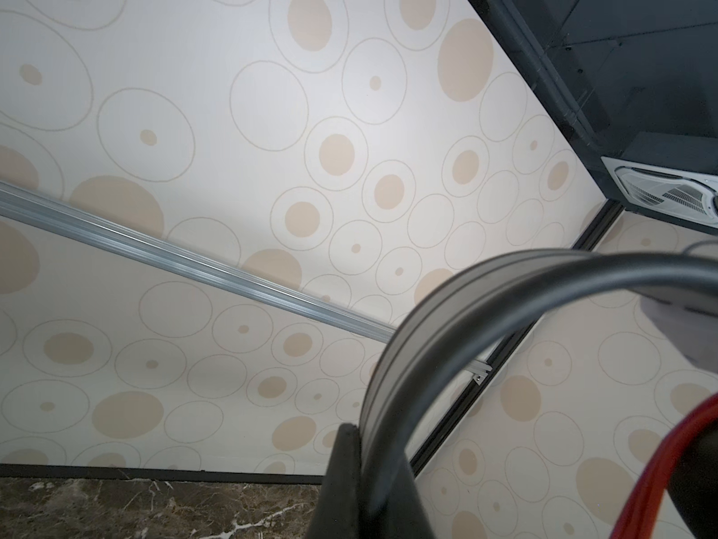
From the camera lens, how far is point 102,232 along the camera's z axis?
15.49 inches

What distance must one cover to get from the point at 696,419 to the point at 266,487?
77.4 centimetres

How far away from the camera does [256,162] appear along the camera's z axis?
17.45 inches

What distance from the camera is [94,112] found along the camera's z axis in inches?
14.31

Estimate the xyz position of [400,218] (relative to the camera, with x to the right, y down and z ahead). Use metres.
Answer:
(0.078, -0.088, 0.561)

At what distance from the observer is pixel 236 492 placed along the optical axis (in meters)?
0.637

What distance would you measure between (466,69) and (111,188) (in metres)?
0.544

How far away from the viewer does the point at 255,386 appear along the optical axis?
0.625m

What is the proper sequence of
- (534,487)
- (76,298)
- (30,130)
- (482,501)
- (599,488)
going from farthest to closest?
(482,501) > (534,487) > (599,488) > (76,298) > (30,130)

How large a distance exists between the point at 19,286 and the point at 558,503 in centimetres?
101.7

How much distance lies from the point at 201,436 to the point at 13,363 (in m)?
0.319

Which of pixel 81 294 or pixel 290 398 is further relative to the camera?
pixel 290 398

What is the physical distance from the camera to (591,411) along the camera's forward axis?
64.4 cm

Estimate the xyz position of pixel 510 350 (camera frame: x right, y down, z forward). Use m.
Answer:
(0.411, 0.205, 0.810)

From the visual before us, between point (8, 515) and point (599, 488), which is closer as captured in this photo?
point (8, 515)

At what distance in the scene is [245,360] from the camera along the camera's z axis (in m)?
0.588

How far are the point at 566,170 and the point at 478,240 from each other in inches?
9.42

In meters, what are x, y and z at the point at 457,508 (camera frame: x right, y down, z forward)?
(0.265, 0.595, 0.799)

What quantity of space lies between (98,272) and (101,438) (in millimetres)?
314

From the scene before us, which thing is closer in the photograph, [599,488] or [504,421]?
[599,488]

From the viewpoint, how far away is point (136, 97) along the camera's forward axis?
370mm

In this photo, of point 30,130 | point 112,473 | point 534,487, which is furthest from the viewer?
point 534,487

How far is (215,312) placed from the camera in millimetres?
525
